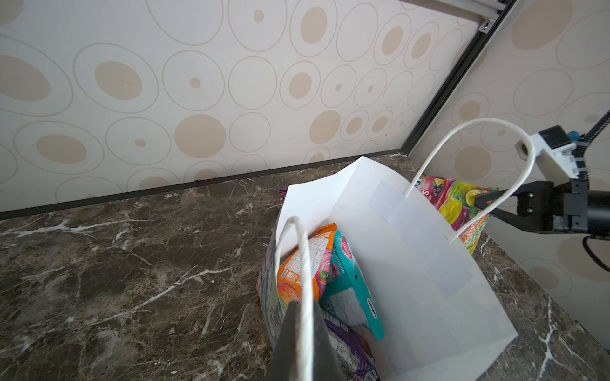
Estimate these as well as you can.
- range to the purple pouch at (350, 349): 10.6 inches.
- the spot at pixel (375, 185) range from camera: 10.4 inches.
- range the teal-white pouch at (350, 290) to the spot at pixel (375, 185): 5.4 inches.
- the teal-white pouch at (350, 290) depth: 11.5 inches.
